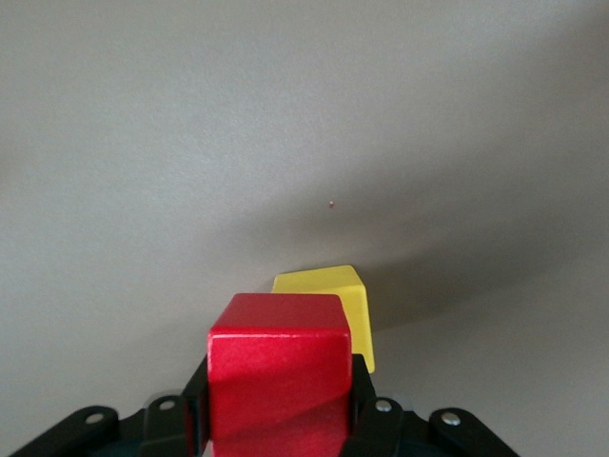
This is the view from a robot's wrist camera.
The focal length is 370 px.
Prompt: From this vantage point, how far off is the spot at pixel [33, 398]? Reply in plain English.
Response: The spot at pixel [33, 398] is at a depth of 24.4 cm.

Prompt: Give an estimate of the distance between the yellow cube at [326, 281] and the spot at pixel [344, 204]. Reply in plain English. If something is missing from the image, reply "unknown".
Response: Straight-line distance, the yellow cube at [326, 281] to the spot at pixel [344, 204]: 5.2 cm.

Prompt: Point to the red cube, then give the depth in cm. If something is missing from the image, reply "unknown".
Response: [280, 372], 13.1 cm

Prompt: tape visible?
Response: no

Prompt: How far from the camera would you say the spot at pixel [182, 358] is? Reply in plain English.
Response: In this image, the depth of the spot at pixel [182, 358] is roughly 24.2 cm.

